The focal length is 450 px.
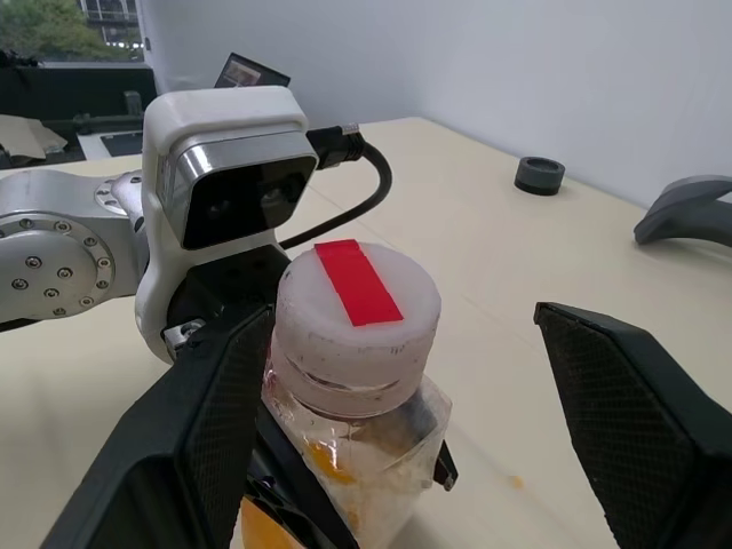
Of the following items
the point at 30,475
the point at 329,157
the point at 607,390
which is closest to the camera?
the point at 607,390

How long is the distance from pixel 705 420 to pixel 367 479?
7.5 cm

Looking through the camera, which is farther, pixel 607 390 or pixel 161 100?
pixel 161 100

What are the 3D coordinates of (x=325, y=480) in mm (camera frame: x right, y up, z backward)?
(-9, -51, -111)

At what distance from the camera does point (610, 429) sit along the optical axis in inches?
2.91

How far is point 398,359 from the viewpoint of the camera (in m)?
0.10

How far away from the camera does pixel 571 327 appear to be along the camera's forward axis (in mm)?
88

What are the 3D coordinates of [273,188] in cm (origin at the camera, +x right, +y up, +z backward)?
(-2.5, 2.5, -13.1)

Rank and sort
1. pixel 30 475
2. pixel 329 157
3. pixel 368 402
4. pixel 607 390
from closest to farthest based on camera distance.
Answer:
pixel 607 390
pixel 368 402
pixel 329 157
pixel 30 475

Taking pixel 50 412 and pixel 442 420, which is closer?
pixel 442 420

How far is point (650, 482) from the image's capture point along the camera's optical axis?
0.07 metres

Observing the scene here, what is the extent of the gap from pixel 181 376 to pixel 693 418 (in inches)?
2.88

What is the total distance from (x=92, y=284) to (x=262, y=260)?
83 millimetres

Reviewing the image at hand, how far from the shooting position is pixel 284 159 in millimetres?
123

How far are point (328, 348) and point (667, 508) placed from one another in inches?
2.47

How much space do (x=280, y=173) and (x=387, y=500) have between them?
0.10 meters

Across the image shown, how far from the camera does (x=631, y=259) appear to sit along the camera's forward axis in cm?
47.3

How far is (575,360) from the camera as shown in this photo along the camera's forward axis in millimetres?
86

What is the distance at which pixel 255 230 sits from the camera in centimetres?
14.8

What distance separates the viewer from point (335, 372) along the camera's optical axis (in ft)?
0.33

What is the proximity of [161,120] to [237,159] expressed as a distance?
2.3cm

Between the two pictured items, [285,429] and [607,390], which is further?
[285,429]

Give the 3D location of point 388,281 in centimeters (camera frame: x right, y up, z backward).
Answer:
(0.7, -0.2, -11.2)
